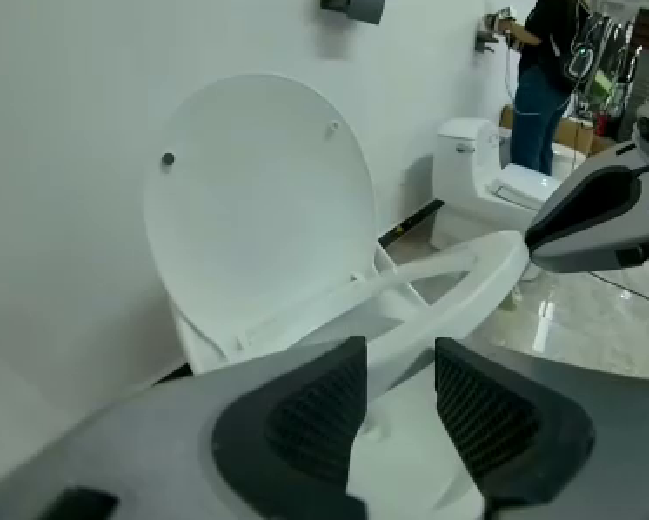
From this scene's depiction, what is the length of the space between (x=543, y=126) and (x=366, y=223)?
128.0 cm

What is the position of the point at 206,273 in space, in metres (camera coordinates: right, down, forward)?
(-0.179, 0.024, 0.407)

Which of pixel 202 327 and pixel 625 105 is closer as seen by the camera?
pixel 202 327

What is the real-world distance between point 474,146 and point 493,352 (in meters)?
1.057

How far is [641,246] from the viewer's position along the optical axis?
0.080 m

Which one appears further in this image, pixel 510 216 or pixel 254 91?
pixel 510 216

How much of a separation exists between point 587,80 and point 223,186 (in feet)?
4.970

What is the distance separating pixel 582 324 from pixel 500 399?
4.313 feet

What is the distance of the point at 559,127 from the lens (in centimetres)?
133.3

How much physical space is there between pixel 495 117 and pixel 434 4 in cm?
136.9

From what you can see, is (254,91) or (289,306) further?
(289,306)

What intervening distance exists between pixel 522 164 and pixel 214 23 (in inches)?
58.70

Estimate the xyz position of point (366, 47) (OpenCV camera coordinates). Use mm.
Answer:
(104, -709, 706)

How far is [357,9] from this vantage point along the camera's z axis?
512 millimetres

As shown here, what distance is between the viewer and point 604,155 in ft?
0.383

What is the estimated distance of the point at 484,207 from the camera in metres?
0.978

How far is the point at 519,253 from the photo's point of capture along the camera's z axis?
0.133m

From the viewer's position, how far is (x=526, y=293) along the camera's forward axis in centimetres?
101.0

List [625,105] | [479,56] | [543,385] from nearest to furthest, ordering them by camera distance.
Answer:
[543,385] → [479,56] → [625,105]

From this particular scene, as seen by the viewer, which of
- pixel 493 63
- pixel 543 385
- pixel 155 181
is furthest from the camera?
pixel 493 63

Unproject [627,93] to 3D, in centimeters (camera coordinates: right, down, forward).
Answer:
(489.2, -263.7, 193.0)

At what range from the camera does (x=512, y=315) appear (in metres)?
0.942

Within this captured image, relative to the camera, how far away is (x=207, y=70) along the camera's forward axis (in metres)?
0.510
